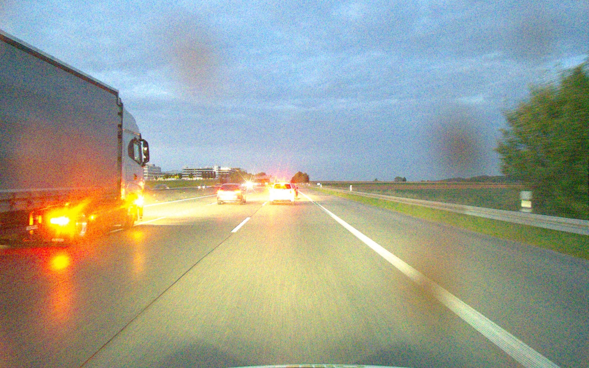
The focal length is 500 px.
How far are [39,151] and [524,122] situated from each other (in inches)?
633

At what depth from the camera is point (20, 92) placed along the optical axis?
9399 mm

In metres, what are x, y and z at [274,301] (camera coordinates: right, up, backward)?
(-0.32, -1.49, -6.40)

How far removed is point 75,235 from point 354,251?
685 cm

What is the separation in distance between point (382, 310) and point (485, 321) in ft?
3.80

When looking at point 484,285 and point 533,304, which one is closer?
point 533,304

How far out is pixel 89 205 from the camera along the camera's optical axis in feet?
45.3

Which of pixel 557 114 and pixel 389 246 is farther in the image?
pixel 557 114

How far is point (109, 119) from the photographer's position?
46.2 ft

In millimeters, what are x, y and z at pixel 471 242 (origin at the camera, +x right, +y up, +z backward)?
(4508, -1533, -12979)

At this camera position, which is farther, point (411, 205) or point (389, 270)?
point (411, 205)

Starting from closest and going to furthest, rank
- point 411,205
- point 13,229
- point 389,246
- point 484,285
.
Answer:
point 484,285, point 13,229, point 389,246, point 411,205

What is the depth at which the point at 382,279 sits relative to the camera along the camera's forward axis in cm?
791

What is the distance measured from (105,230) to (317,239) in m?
5.96

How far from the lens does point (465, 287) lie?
7.34 m

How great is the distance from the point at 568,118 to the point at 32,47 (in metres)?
14.7

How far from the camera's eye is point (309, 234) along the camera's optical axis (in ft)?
48.5

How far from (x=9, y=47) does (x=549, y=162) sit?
1663 centimetres

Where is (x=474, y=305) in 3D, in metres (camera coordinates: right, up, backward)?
(2.22, -1.50, -6.27)

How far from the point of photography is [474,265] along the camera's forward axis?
30.7 ft

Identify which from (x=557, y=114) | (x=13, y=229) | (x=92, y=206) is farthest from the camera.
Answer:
(x=557, y=114)

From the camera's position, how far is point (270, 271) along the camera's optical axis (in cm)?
859

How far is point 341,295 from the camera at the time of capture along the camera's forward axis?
22.1ft
